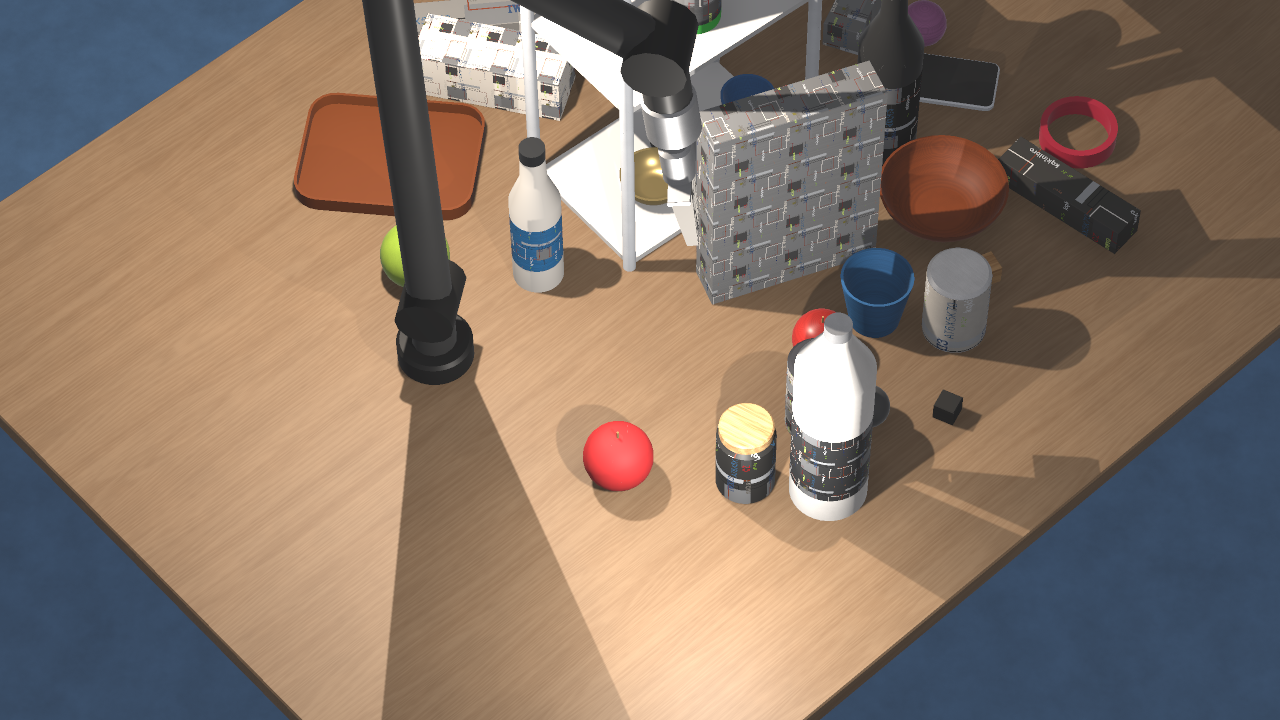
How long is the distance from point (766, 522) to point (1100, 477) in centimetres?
38.1

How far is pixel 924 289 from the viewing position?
4.028 metres

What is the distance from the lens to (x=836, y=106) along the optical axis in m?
3.808

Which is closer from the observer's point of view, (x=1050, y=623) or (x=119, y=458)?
(x=119, y=458)

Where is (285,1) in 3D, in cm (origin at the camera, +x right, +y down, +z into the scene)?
(-53.4, -54.0, 520.5)

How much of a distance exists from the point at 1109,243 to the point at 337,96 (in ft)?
3.098

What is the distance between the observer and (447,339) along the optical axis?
392.1cm

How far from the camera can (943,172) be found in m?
4.115

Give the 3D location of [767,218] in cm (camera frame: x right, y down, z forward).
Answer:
(14.5, -16.1, 392.3)

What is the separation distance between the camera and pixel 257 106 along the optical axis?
419.8cm

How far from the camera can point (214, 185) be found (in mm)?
4128

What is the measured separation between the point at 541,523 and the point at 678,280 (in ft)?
1.216

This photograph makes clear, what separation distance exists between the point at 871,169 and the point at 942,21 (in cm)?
36.4

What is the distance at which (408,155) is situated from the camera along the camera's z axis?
143.44 inches

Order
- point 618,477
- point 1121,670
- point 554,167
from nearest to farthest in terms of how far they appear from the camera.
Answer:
1. point 618,477
2. point 554,167
3. point 1121,670

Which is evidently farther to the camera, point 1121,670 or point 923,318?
point 1121,670

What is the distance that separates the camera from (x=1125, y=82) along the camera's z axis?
420.8 centimetres

